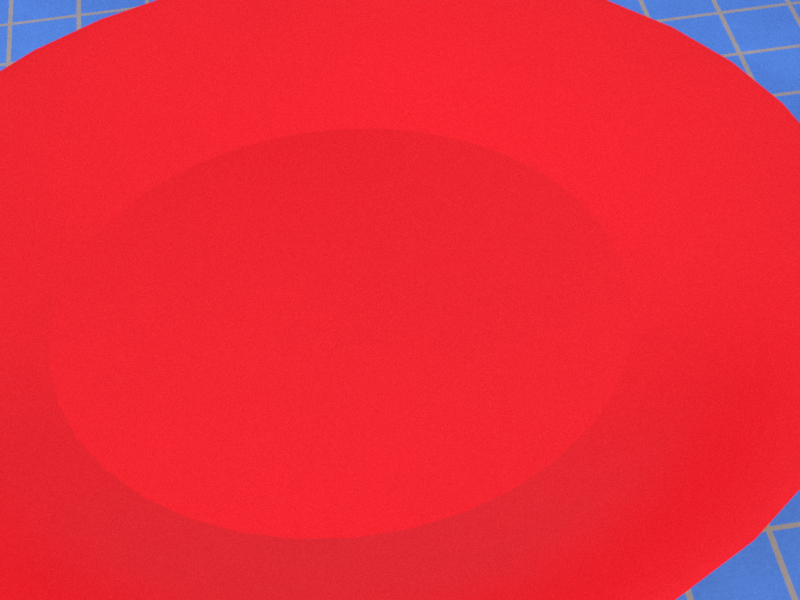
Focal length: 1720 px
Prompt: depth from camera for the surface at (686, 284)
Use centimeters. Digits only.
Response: 37.6

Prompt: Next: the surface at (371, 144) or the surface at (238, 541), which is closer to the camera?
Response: surface at (238, 541)

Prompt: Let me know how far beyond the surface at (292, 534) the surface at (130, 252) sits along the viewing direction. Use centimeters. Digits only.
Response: 6.4

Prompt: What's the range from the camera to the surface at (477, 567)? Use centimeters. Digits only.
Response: 32.1

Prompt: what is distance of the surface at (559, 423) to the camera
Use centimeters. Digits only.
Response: 35.4

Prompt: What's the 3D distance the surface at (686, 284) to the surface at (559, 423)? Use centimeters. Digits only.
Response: 4.7

